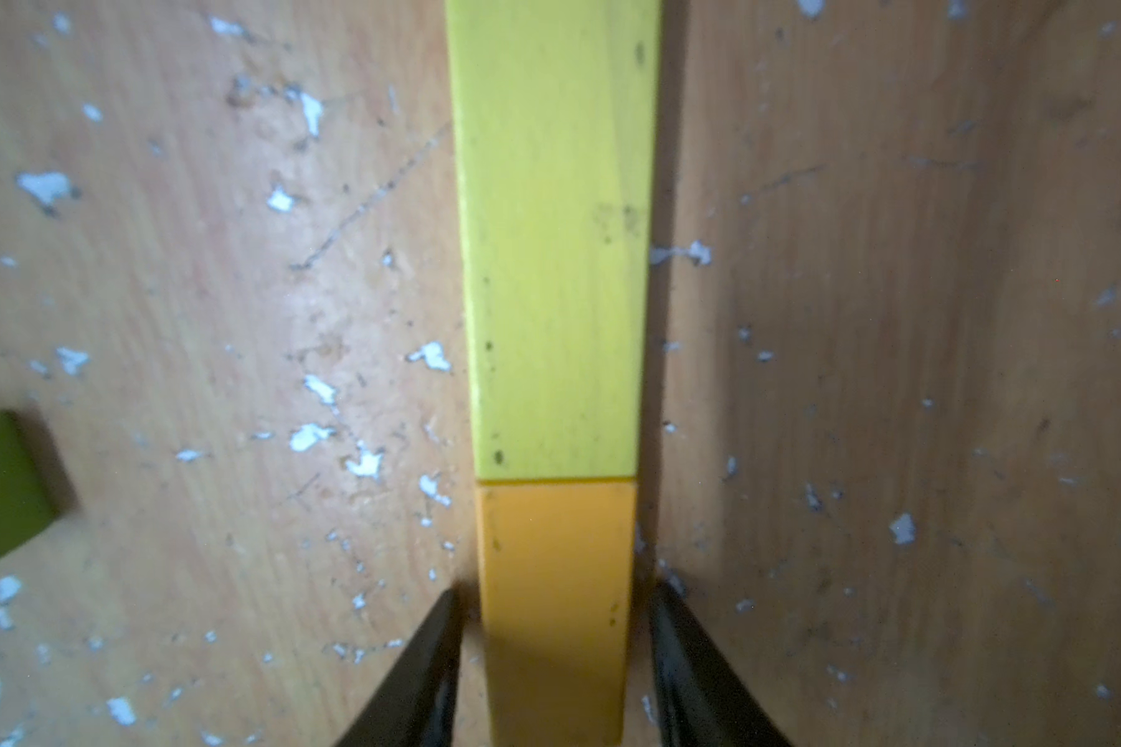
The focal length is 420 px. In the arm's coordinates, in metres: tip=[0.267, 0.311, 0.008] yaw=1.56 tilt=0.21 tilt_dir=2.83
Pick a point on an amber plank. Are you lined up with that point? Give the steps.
Amber plank: pixel (555, 583)
Going straight down, the gripper lands at: (547, 608)
Error right in the image ≈ 0.001 m
Error up in the image ≈ 0.017 m
Image right, in the arm's axes = (cos(yaw), sin(yaw)) = (cos(1.56), sin(1.56)) = (0.011, 1.000)
Image up, in the arm's axes = (-sin(yaw), cos(yaw)) = (-1.000, 0.011)
Move = error right × image right + error up × image up = 0.001 × (0.011, 1.000) + 0.017 × (-1.000, 0.011) = (-0.017, 0.001) m
Goal = tip + move = (0.267, 0.311) + (-0.017, 0.001) = (0.250, 0.312) m
Distance to move = √((-0.017)² + 0.001²) = 0.017 m
Lined up (within 0.02 m)? 0.017 < 0.02, so yes
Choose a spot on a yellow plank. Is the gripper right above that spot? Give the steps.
Yellow plank: pixel (555, 259)
Going straight down, the gripper lands at: (547, 608)
Error right in the image ≈ 0.000 m
Error up in the image ≈ 0.072 m
Image right, in the arm's axes = (cos(yaw), sin(yaw)) = (cos(1.56), sin(1.56)) = (0.011, 1.000)
Image up, in the arm's axes = (-sin(yaw), cos(yaw)) = (-1.000, 0.011)
Move = error right × image right + error up × image up = 0.000 × (0.011, 1.000) + 0.072 × (-1.000, 0.011) = (-0.072, 0.001) m
Goal = tip + move = (0.267, 0.311) + (-0.072, 0.001) = (0.195, 0.312) m
Distance to move = √((-0.072)² + 0.001²) = 0.072 m
Lined up (within 0.02 m)? 0.072 ≥ 0.02, so no
